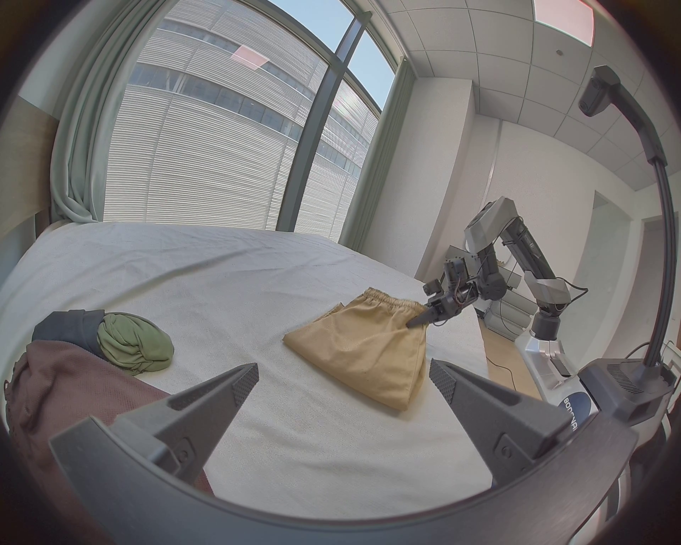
- How far off is point x=234, y=315 from whoever took this picture? Tell me briefly.
- Its depth is about 0.349 metres.
- What distance separates point x=369, y=223 from the camera? Tell me briefly.
- Its depth is about 2.219 metres.
- What's the distance from my viewpoint to point x=361, y=110? Tell me briefly.
- I'd say 1.597 metres.
- Let me know whether point x=324, y=178 is farther from the camera than 3.8 metres. Yes or no?
- No
- Point x=223, y=317 or point x=171, y=256, which one's closer? Tell me briefly.
- Point x=223, y=317 is nearer.
- distance camera point x=189, y=317
Tell me briefly.
- The camera is 0.289 metres from point x=189, y=317.
